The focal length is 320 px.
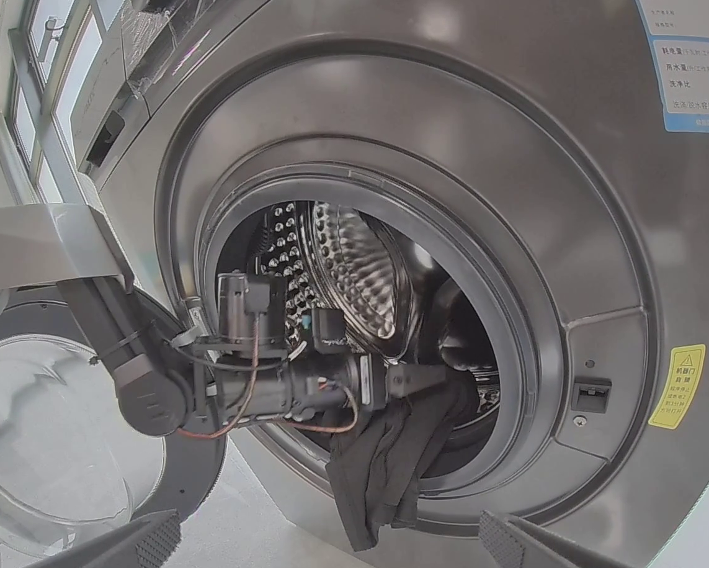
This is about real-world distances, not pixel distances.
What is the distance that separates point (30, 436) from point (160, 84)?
1.380 ft

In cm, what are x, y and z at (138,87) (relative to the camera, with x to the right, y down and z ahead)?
(-17.0, -17.1, 21.7)

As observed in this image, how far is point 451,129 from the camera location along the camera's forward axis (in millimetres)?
147

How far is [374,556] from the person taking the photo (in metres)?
0.412

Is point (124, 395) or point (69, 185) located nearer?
point (124, 395)

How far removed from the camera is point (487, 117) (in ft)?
0.442

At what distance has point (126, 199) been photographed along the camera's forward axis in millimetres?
312

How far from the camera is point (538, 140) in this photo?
12.8 cm

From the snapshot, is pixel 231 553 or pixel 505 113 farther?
pixel 231 553

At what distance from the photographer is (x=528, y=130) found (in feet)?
0.420

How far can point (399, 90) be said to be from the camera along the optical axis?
149 millimetres

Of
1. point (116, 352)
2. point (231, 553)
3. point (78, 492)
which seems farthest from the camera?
point (231, 553)

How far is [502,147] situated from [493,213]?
33 mm

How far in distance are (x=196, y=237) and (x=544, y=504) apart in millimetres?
384

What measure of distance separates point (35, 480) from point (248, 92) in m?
0.523

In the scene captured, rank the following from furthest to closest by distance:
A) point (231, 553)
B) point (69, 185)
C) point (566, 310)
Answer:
point (69, 185)
point (231, 553)
point (566, 310)

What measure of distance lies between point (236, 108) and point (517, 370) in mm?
242

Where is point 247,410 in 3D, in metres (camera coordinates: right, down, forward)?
(-0.080, 0.093, 0.220)

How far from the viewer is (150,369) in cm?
18.8

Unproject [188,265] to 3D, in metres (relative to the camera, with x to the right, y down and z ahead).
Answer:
(-0.173, -0.025, 0.317)

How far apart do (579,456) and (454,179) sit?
0.626ft

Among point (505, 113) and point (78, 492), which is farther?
point (78, 492)

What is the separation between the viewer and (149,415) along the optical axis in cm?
19.0
